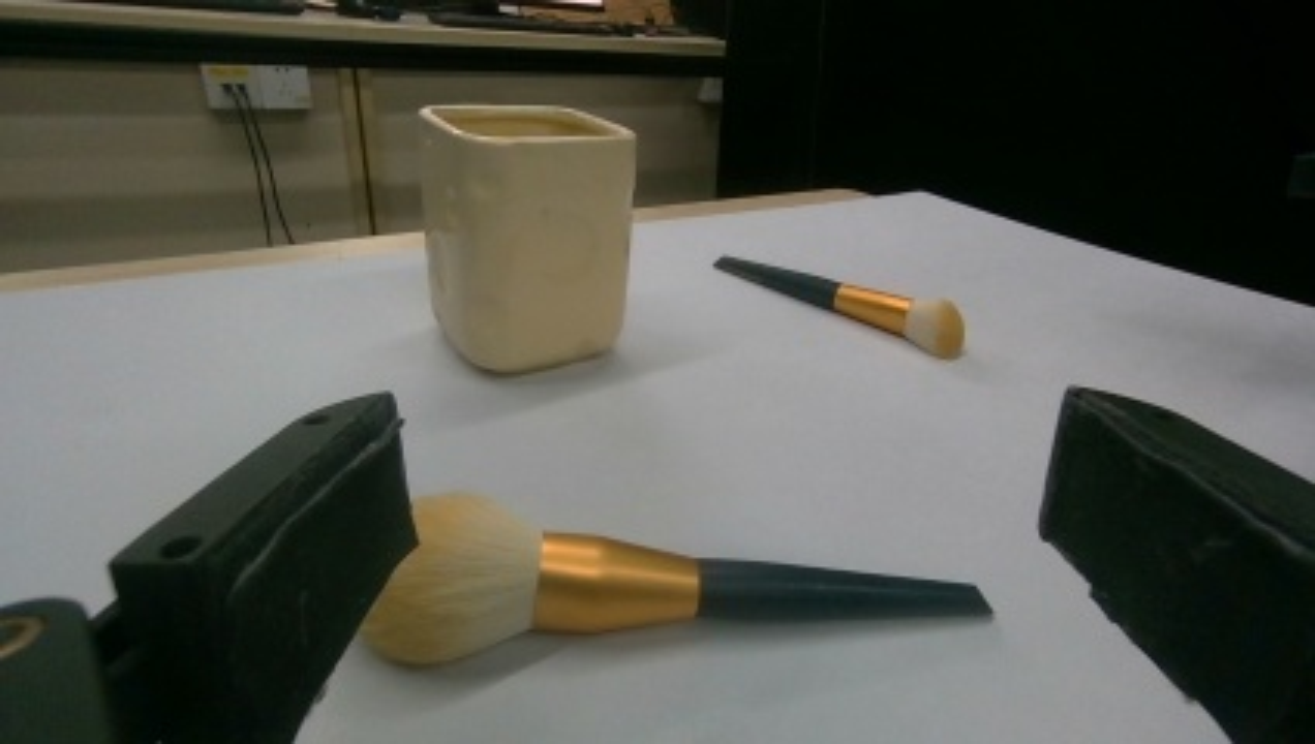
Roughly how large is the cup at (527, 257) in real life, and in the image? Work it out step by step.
Actual size ≈ 13.5 cm
Endpoints: (527, 106), (527, 370)
Apparent size = 370 - 106 = 264 px
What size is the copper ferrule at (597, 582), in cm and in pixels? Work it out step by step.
Actual size ≈ 4.5 cm
Endpoints: (541, 582), (699, 582)
Apparent size = 699 - 541 = 158 px
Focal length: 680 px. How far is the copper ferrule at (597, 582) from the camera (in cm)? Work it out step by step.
Depth = focal length · actual size / apparent size = 680 · 4.5 / 158 = 19.4 cm
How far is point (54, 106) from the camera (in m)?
1.074
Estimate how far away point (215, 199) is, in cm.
126.2
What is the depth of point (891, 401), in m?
0.330
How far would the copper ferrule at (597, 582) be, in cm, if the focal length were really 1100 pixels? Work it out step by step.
Depth = focal length · actual size / apparent size = 1100 · 4.5 / 158 = 31.3 cm
